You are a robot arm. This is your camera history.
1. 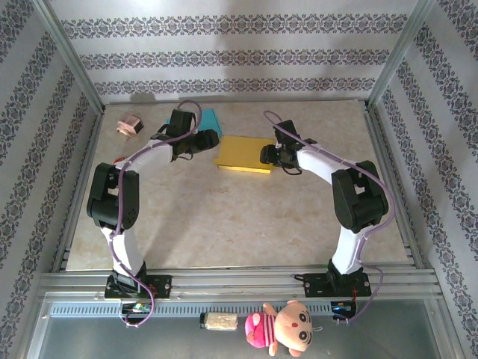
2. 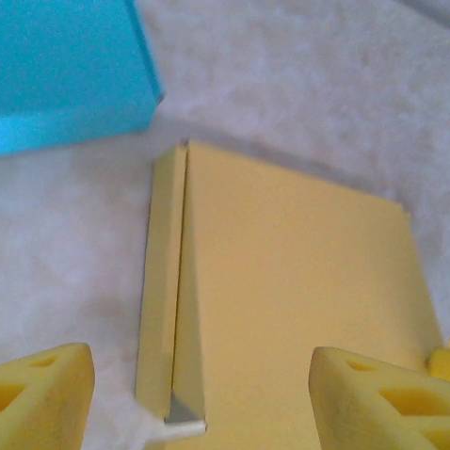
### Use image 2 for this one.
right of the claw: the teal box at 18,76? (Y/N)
N

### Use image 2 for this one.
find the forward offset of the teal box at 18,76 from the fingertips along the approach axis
0.095 m

